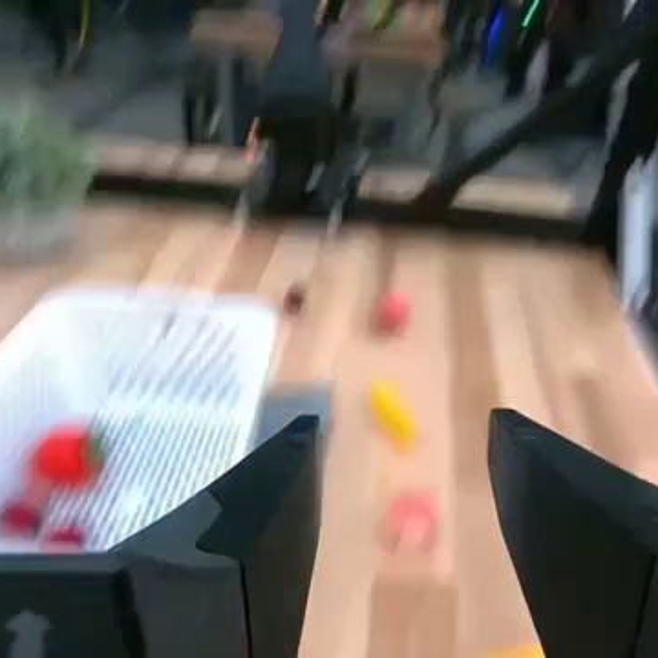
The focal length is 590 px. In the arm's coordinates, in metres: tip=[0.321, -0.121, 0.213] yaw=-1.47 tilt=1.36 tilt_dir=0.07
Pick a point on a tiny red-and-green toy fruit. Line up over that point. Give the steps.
Tiny red-and-green toy fruit: pixel (68, 454)
Going straight down, the gripper lands: below the image
Gap right in the image ≈ -0.151 m
Gap up in the image ≈ 0.169 m
Image right, in the arm's axes = (cos(yaw), sin(yaw)) = (cos(-1.47), sin(-1.47)) = (0.101, -0.995)
Image up, in the arm's axes = (-sin(yaw), cos(yaw)) = (0.995, 0.101)
Move = gap right × image right + gap up × image up = -0.151 × (0.101, -0.995) + 0.169 × (0.995, 0.101) = (0.153, 0.167) m
Goal = tip + move = (0.321, -0.121) + (0.153, 0.167) = (0.474, 0.046) m
Length of the move = √(0.153² + 0.167²) = 0.226 m
Lined up to begin with (within 0.02 m)? 0.226 ≥ 0.02, so no
